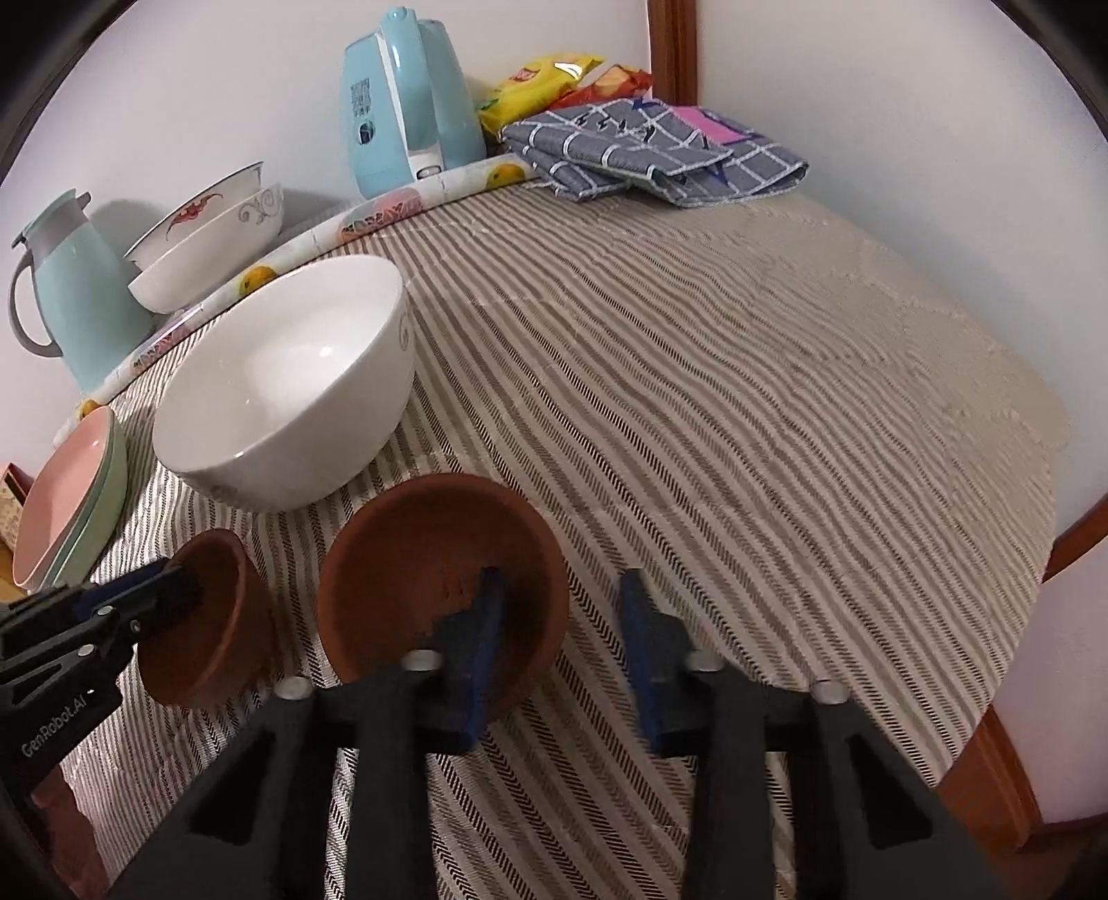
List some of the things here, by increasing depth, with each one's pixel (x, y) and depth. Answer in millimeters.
large white bowl: [297, 387], 178 mm
gray checkered cloth: [590, 151], 264 mm

